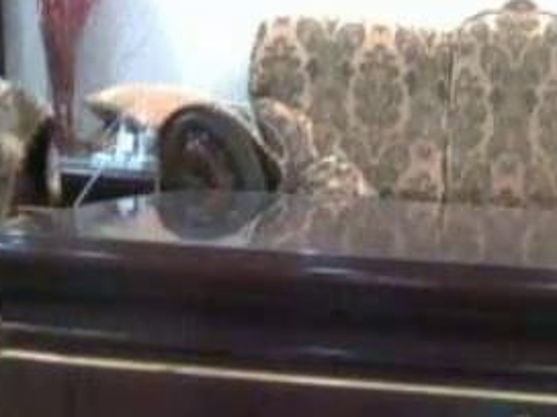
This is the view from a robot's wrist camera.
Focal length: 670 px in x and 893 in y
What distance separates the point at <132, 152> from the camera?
About 2202mm.
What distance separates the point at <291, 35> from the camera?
About 2569mm.
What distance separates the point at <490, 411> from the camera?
About 691mm.
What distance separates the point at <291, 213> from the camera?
About 1135mm.
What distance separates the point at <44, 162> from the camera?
About 1700mm.
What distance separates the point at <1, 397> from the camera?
About 792mm.
